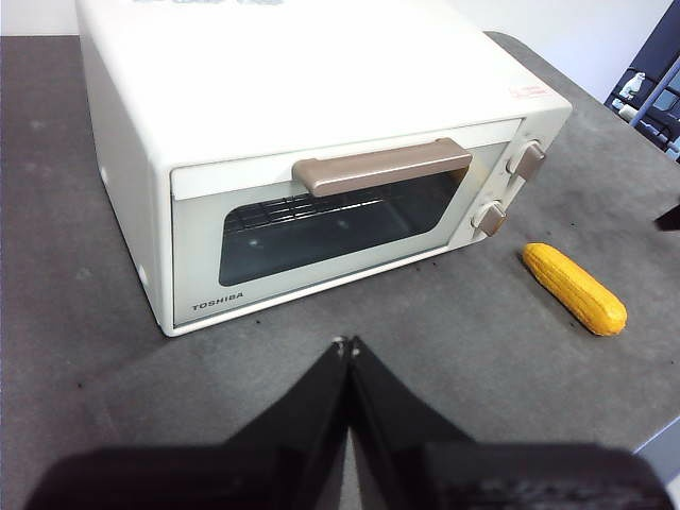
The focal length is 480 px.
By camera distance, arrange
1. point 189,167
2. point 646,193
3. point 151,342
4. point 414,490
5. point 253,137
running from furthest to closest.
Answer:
1. point 646,193
2. point 151,342
3. point 253,137
4. point 189,167
5. point 414,490

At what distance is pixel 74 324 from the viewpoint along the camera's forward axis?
0.40 metres

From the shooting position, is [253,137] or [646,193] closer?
[253,137]

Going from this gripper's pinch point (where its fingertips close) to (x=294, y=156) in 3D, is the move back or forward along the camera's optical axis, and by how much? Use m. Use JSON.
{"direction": "forward", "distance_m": 0.173}

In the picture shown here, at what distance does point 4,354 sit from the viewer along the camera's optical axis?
0.37m

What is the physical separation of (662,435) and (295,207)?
420mm

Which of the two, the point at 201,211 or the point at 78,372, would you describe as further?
the point at 78,372

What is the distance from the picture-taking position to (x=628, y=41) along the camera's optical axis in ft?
4.72

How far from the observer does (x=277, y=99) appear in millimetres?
315

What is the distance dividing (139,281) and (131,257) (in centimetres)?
2.9

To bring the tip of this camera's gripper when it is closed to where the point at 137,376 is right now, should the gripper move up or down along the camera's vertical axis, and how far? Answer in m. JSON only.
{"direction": "down", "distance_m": 0.065}

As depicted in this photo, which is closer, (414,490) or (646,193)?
(414,490)

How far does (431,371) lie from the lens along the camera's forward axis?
451 millimetres

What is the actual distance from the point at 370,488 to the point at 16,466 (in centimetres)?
33.4

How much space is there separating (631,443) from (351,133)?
395mm

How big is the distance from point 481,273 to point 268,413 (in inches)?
19.57

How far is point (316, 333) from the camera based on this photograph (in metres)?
0.45

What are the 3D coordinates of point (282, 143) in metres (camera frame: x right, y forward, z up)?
(-0.039, 0.288, 0.067)

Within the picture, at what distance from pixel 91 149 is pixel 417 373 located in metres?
0.42

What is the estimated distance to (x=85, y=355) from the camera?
15.01 inches

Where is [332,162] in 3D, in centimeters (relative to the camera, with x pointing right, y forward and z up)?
(-1.0, 30.4, 5.9)

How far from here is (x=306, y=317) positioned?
0.46 meters

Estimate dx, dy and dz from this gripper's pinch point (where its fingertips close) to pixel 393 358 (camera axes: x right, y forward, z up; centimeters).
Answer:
(4.2, 32.7, -6.7)

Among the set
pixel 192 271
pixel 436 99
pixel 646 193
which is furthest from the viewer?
pixel 646 193

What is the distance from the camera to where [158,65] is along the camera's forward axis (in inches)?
12.11

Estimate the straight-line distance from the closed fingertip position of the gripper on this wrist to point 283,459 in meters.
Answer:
0.07

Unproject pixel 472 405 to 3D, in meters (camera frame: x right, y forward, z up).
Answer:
(0.113, 0.439, -0.136)
